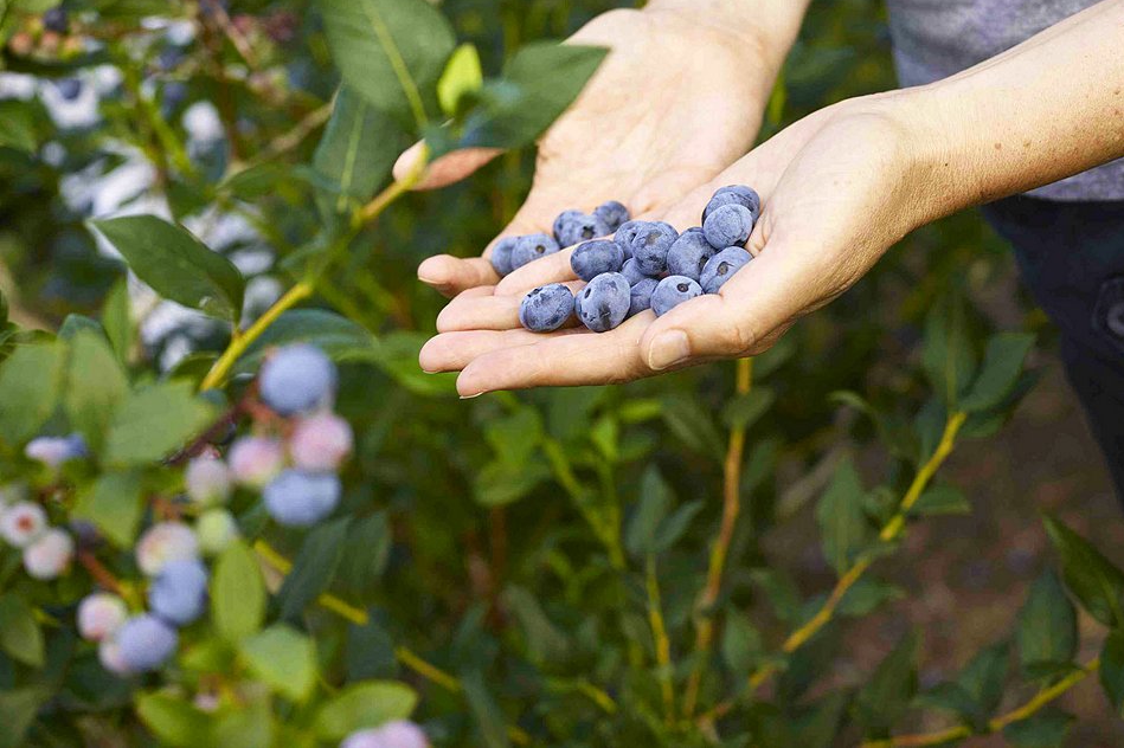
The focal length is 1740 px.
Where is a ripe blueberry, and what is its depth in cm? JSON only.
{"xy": [301, 497], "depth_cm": 35.8}
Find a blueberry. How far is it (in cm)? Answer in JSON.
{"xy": [297, 380], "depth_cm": 35.8}
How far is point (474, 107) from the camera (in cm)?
41.0
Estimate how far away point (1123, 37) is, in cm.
48.1
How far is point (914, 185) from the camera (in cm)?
49.7
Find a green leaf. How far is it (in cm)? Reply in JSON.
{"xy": [378, 24], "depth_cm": 40.6}
